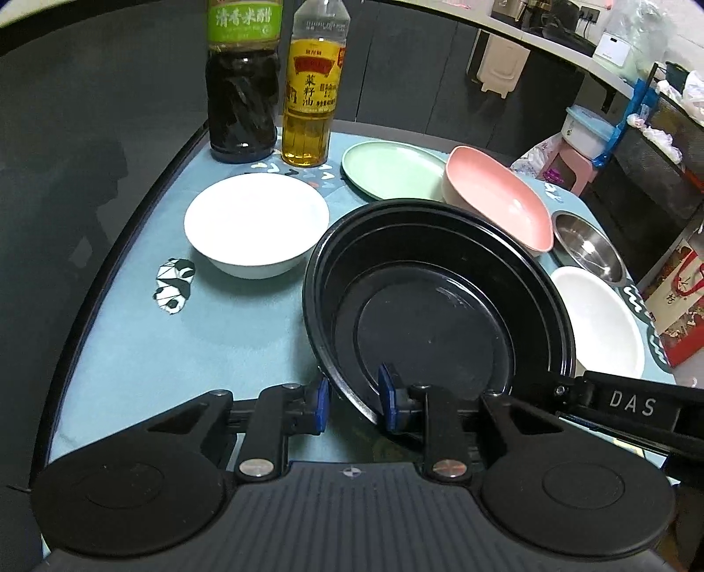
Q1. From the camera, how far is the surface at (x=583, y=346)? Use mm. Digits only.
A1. 228

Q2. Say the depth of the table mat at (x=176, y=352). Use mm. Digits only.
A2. 182

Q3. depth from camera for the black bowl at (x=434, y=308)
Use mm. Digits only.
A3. 205

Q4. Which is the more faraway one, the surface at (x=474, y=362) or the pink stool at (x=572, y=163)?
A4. pink stool at (x=572, y=163)

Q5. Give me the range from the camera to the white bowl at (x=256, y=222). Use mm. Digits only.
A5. 241

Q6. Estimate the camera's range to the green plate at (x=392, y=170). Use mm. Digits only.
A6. 341

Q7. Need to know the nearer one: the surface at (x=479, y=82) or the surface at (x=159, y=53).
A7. surface at (x=159, y=53)

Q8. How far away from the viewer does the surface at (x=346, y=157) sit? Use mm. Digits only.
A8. 331

